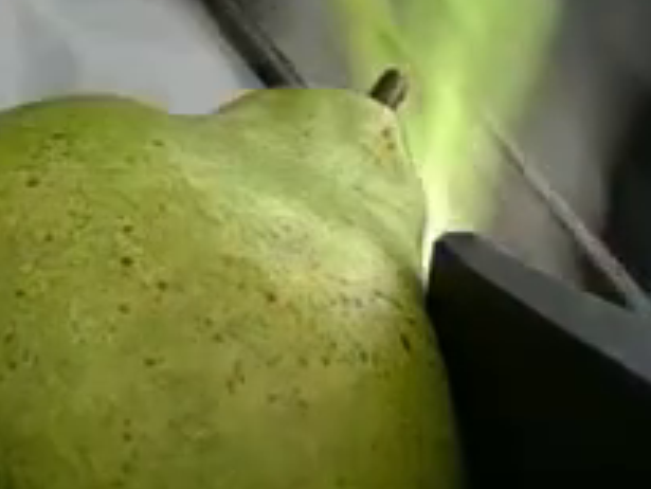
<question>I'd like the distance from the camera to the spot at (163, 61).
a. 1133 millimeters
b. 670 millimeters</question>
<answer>b</answer>
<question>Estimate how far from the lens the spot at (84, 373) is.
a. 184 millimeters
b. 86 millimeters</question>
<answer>b</answer>
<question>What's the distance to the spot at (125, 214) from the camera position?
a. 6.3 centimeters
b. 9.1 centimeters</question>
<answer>b</answer>
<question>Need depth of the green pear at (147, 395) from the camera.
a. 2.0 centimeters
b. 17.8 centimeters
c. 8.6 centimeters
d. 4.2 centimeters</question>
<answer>c</answer>
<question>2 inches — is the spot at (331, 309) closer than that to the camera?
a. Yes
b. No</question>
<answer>b</answer>
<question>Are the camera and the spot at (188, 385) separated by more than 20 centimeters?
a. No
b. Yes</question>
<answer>a</answer>
